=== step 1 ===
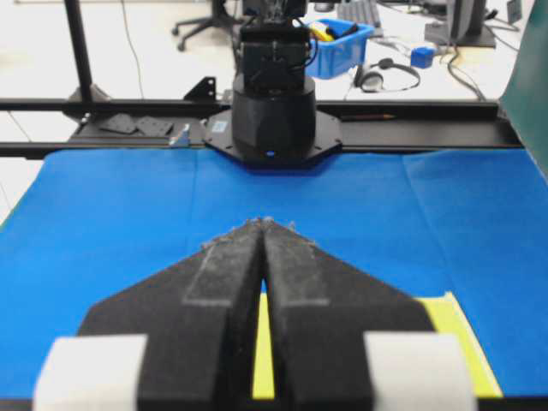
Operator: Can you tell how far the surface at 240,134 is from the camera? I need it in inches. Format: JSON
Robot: {"result_in": 32.7}
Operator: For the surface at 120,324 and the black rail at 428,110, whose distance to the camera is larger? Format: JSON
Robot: {"result": "black rail at 428,110"}
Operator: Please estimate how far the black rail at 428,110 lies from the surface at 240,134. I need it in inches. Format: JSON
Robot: {"result_in": 14.9}
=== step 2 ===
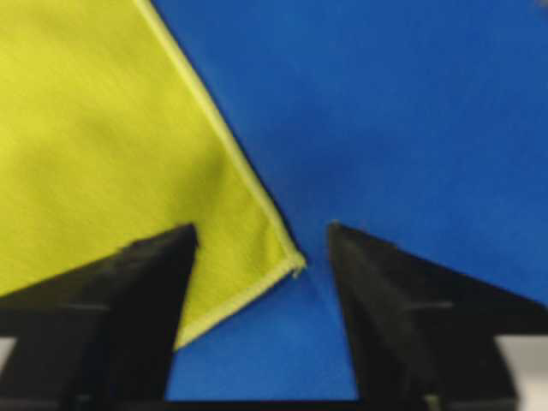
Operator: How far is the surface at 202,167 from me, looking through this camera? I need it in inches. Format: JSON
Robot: {"result_in": 10.0}
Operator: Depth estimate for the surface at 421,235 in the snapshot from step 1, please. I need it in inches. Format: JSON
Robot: {"result_in": 27.1}
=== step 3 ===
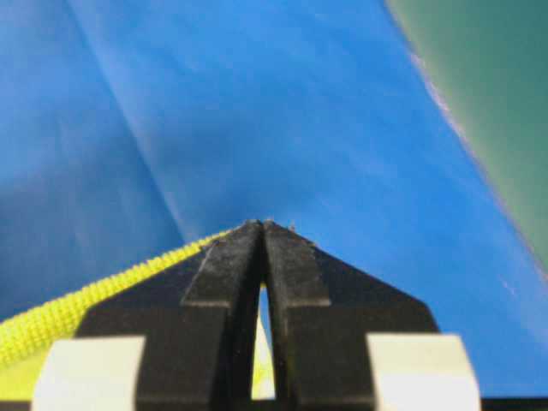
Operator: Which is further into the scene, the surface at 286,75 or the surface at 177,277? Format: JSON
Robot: {"result": "surface at 286,75"}
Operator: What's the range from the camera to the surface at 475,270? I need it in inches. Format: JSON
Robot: {"result_in": 12.2}
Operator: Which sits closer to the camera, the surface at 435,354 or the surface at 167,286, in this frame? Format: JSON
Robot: {"result": "surface at 435,354"}
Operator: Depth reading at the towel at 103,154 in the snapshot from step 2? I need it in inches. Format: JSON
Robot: {"result_in": 10.0}
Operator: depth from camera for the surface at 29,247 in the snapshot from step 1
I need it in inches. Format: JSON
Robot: {"result_in": 25.1}
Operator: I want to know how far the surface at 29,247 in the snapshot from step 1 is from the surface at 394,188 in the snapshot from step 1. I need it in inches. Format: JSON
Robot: {"result_in": 18.9}
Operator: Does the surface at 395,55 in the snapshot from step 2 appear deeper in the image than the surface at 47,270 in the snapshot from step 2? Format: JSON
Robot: {"result": true}
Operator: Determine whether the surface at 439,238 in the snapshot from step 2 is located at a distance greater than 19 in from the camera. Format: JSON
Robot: {"result": false}
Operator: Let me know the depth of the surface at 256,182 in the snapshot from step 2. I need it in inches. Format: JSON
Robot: {"result_in": 10.0}
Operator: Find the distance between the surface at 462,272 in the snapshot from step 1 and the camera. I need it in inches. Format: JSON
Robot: {"result_in": 24.7}
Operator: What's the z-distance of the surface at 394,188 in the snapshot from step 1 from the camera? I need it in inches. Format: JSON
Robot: {"result_in": 31.0}
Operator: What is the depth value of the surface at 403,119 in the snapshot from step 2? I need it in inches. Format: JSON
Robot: {"result_in": 10.5}
